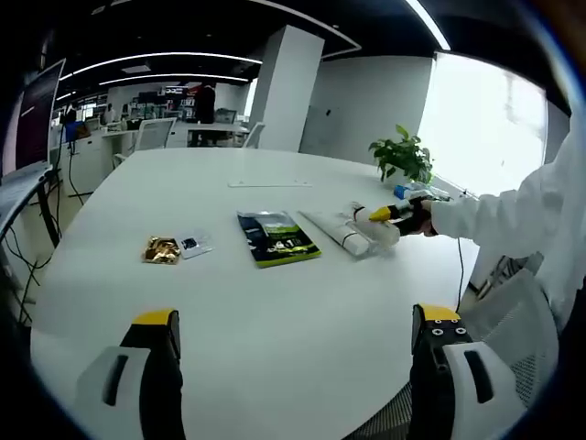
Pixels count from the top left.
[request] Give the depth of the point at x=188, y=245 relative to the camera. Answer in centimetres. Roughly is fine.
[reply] 28 centimeters
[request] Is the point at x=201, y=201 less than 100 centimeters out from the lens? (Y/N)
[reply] Y
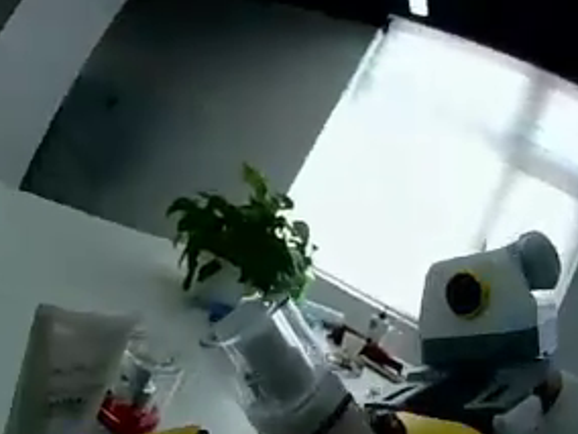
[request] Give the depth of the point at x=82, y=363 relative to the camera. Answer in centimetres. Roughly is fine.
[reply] 16 centimeters
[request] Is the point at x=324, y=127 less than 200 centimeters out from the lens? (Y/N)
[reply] N
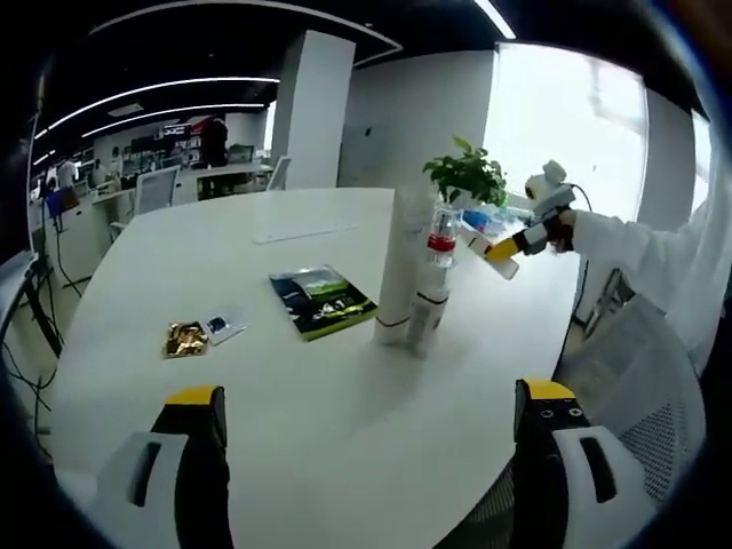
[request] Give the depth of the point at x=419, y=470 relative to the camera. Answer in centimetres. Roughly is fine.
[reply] 15 centimeters
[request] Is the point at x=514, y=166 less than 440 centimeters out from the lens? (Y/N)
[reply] Y
